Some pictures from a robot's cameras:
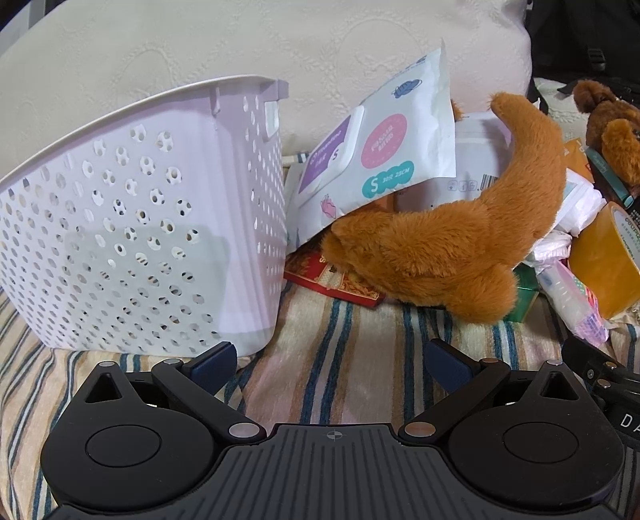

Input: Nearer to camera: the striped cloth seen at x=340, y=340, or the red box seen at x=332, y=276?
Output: the striped cloth
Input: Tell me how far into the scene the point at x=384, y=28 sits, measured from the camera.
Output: 302 mm
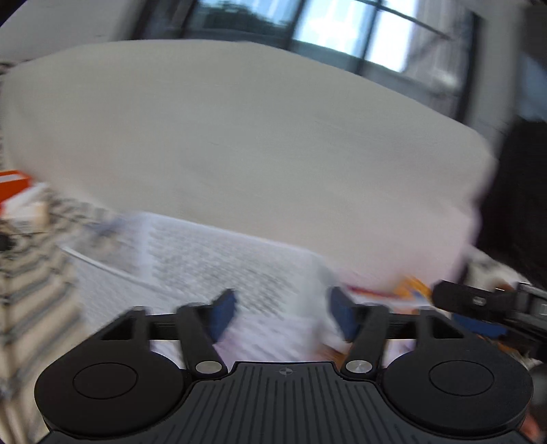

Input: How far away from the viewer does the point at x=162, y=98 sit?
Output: 496 mm
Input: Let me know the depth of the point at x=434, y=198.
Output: 495 mm
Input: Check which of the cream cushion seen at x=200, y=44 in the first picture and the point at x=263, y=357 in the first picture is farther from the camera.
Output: the cream cushion seen at x=200, y=44 in the first picture
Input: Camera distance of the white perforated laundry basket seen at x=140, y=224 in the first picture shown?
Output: 120 mm
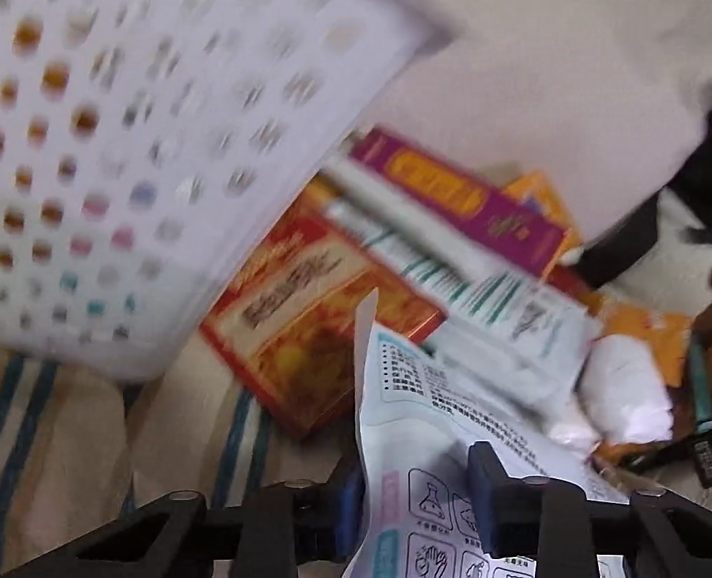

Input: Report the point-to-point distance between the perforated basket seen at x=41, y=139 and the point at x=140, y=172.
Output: 30 mm
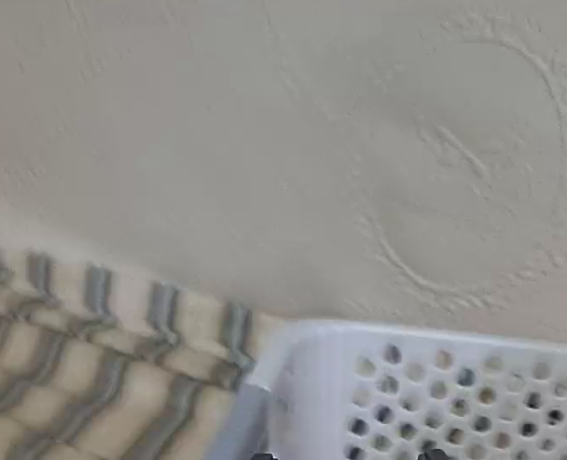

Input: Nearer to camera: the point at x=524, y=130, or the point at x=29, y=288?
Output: the point at x=524, y=130
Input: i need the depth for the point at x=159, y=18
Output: 453 mm
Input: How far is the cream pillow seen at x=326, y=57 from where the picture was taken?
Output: 419 mm
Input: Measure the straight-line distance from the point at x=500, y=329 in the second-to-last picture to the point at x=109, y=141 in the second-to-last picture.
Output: 212 mm
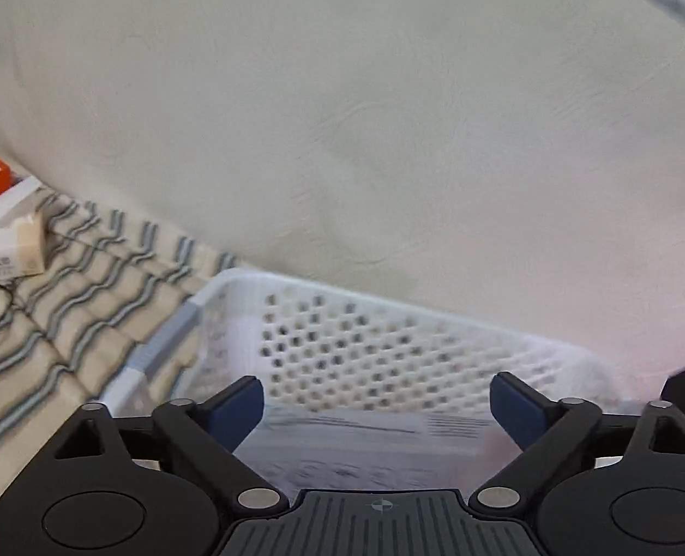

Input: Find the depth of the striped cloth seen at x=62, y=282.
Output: 404 mm
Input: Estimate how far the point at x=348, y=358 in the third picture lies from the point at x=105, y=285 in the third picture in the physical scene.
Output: 123 mm
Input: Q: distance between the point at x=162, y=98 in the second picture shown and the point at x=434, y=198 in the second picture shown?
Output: 674 mm
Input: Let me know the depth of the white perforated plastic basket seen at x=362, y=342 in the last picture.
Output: 288 mm
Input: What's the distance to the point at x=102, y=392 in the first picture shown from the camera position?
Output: 69 mm
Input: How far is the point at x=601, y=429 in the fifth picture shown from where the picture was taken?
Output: 75 mm
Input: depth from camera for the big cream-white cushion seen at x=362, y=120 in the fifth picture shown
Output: 389 mm
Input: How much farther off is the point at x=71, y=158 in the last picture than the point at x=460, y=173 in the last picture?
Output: 119 mm
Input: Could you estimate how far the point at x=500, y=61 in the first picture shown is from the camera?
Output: 314 mm
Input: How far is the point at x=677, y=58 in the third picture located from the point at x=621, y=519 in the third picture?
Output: 523 mm
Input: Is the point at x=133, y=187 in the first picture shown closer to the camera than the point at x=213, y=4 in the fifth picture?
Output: yes
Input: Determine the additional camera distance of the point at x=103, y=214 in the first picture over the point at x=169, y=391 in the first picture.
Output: 37 mm
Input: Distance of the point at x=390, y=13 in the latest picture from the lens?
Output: 348 mm
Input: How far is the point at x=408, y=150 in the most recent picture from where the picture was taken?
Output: 385 mm
